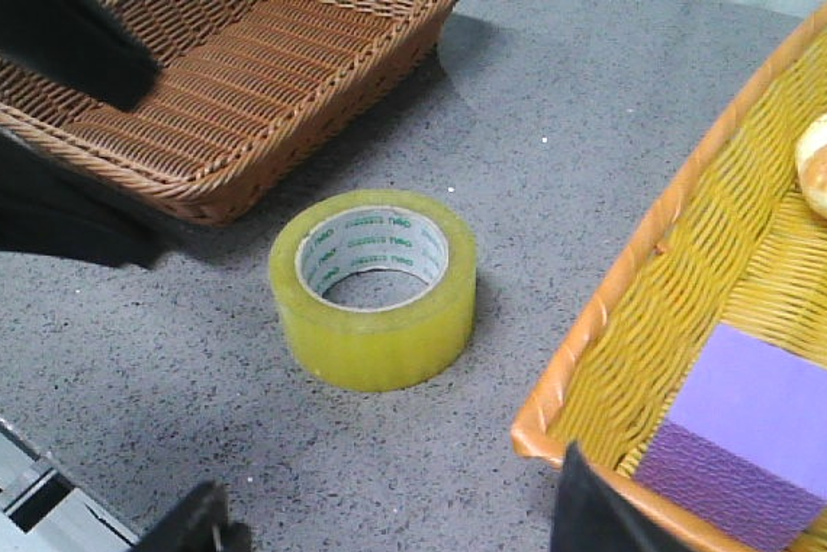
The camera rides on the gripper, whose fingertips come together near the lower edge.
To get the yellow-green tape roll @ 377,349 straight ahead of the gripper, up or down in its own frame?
down
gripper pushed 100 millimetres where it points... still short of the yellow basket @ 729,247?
Yes
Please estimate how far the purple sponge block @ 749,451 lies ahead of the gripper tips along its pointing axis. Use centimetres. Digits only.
13.2
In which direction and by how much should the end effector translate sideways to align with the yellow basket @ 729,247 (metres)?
right: 0.188
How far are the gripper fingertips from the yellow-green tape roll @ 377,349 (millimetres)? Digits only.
238
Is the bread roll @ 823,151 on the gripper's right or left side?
right
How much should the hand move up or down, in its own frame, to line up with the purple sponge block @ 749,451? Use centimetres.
down: 6.1
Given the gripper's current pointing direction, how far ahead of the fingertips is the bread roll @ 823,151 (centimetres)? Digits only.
31.9
